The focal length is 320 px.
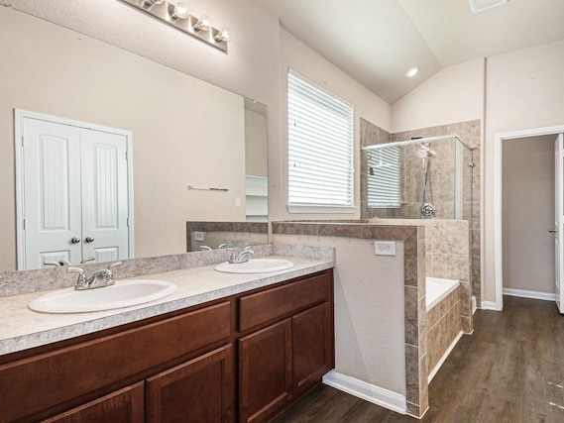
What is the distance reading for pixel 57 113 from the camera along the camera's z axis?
4.79 ft

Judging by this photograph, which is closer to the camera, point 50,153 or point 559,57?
point 50,153

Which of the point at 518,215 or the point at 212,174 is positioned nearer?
the point at 212,174

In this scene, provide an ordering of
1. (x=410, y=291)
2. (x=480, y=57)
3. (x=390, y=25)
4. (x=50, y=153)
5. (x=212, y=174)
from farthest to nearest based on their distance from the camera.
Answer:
(x=480, y=57)
(x=390, y=25)
(x=212, y=174)
(x=410, y=291)
(x=50, y=153)

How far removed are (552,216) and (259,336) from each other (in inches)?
175

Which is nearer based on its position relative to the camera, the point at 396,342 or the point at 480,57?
the point at 396,342

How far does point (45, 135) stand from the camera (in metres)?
1.42

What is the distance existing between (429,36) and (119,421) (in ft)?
13.3

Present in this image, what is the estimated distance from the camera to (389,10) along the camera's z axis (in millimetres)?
2804

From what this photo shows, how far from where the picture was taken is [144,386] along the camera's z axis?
1191mm

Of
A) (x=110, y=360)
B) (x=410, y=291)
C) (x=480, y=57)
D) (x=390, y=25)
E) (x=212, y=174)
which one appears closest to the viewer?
(x=110, y=360)

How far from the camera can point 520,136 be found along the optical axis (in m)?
3.64

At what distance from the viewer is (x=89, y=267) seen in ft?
5.05

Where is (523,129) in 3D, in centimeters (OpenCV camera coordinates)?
(275, -94, 362)

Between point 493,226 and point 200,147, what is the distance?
139 inches

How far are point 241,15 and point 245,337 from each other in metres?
2.18

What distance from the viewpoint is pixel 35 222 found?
4.61 feet

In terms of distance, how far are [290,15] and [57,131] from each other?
1997 millimetres

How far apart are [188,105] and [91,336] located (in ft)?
4.75

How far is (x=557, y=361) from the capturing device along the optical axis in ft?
8.19

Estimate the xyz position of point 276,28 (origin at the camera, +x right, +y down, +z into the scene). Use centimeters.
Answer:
(-5, -149, 262)

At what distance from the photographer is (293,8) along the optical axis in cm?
254

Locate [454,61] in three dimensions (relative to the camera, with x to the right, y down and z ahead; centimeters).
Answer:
(212, -184, 392)
